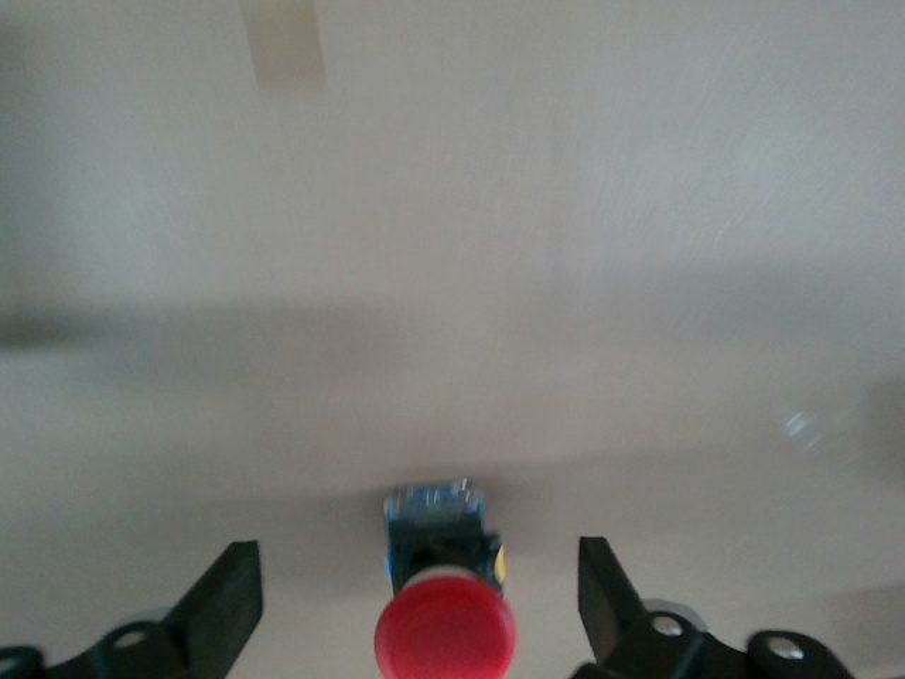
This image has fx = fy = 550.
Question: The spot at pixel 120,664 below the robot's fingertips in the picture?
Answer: Yes.

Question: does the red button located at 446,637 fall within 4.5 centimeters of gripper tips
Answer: Yes.

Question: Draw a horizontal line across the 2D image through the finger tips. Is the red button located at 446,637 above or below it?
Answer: Below.

